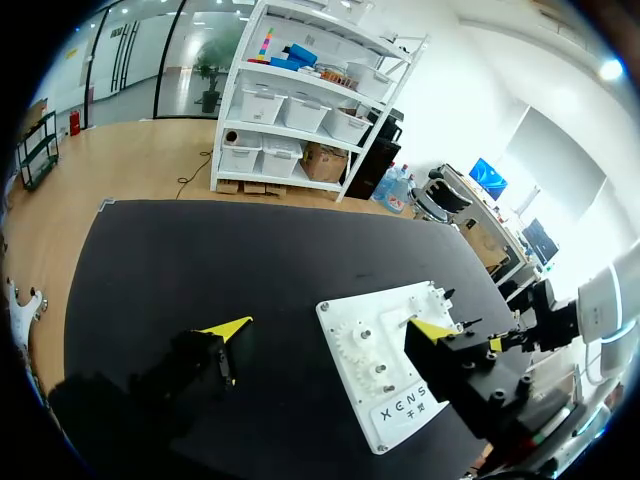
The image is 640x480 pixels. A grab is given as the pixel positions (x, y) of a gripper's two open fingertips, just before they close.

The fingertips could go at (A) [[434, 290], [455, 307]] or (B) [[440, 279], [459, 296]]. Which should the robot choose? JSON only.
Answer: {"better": "A", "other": "misses"}

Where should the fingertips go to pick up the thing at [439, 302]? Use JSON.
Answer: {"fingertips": [[435, 285], [452, 310]]}

